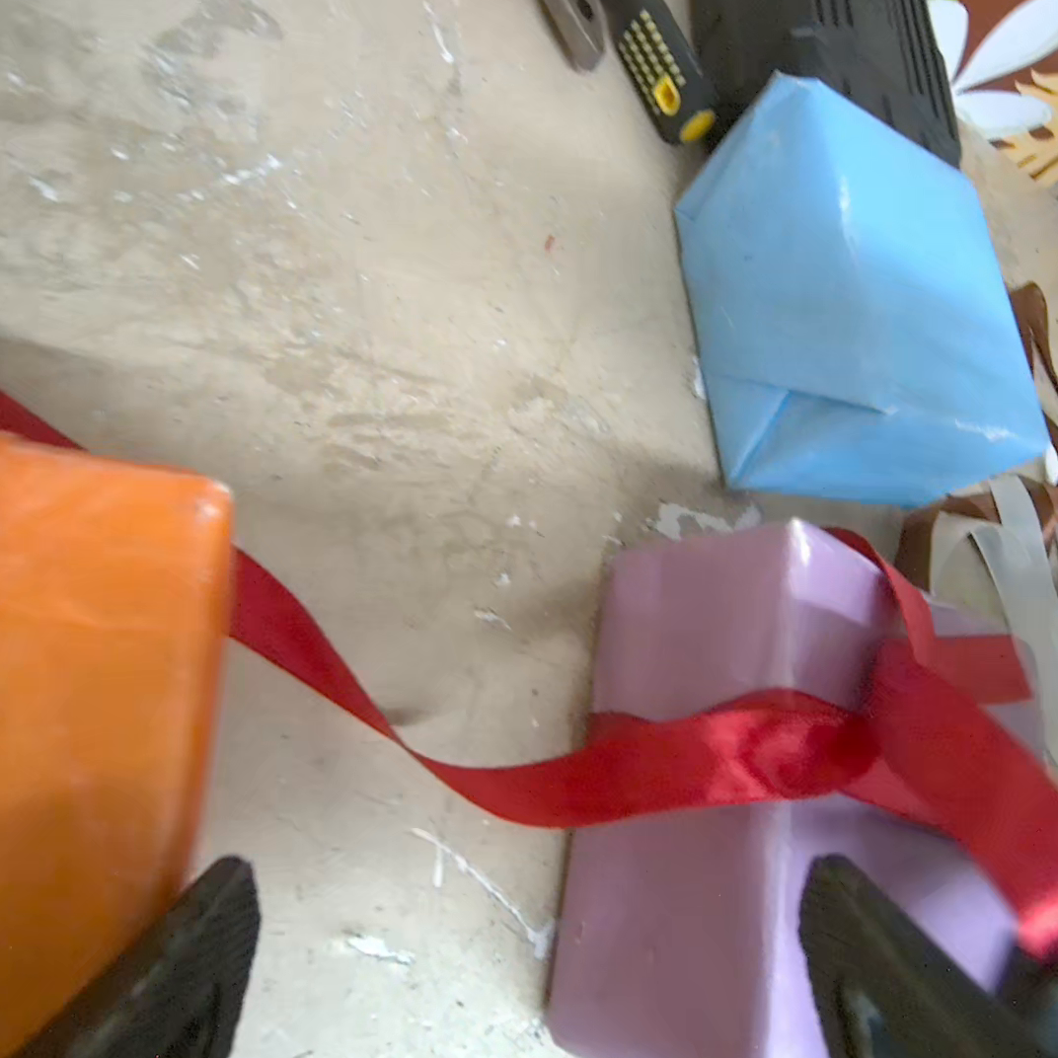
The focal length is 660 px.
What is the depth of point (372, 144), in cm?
23.4
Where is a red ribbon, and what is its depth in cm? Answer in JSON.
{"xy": [916, 756], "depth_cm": 14.3}
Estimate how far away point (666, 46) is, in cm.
30.4
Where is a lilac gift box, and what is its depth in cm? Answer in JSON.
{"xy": [765, 608], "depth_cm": 17.5}
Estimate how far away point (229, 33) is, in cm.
21.4
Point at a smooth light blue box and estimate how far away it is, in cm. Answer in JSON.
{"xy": [851, 308], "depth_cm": 23.7}
